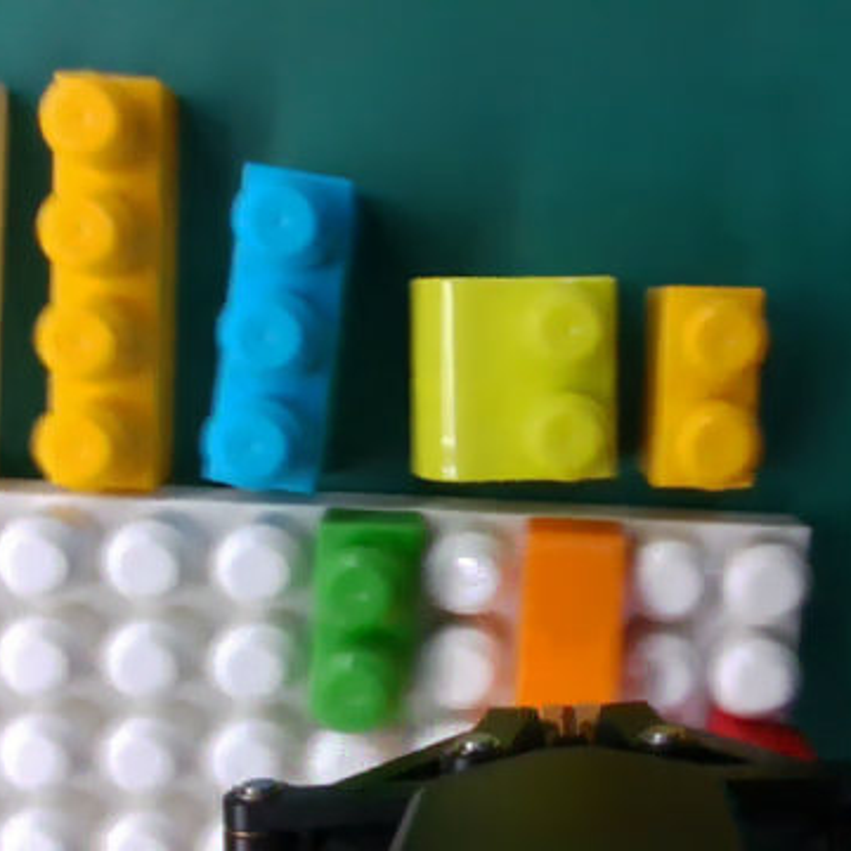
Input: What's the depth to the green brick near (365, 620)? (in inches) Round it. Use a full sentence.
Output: The camera sees the green brick near (365, 620) at a depth of 12 in.
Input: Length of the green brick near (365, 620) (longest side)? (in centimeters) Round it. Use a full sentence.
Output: The real-world length of the green brick near (365, 620) comes to approximately 7 cm.
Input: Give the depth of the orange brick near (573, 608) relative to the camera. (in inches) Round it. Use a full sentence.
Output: From the viewpoint of this photo, the orange brick near (573, 608) is 13 in away.
